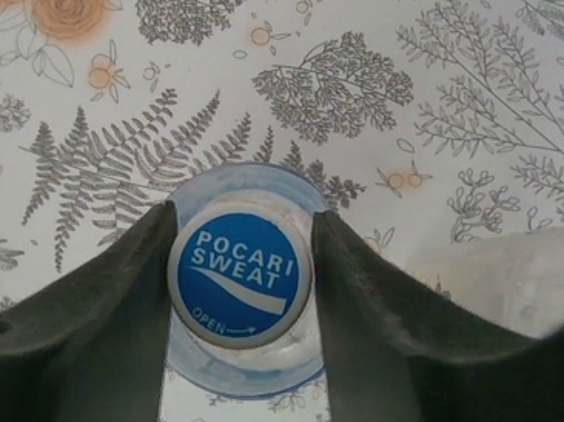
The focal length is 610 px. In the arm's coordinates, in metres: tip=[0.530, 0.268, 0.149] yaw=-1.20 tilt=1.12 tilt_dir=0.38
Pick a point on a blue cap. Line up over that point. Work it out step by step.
Blue cap: pixel (239, 277)
Where the gripper would land: (244, 221)
Gap right in the picture ≈ 0.000 m
Gap up in the picture ≈ -0.014 m
Picture right, in the arm's axes = (cos(yaw), sin(yaw)) = (cos(-1.20), sin(-1.20)) = (0.362, -0.932)
Picture up, in the arm's axes = (-sin(yaw), cos(yaw)) = (0.932, 0.362)
Move = gap right · picture right + gap up · picture up = 0.000 · (0.362, -0.932) + (-0.014) · (0.932, 0.362) = (-0.013, -0.005) m
Goal = tip + move = (0.530, 0.268) + (-0.013, -0.005) = (0.517, 0.263) m
Distance to move = √((-0.013)² + (-0.005)²) = 0.014 m
Lined up already (within 0.02 m)? 0.014 < 0.02, so yes
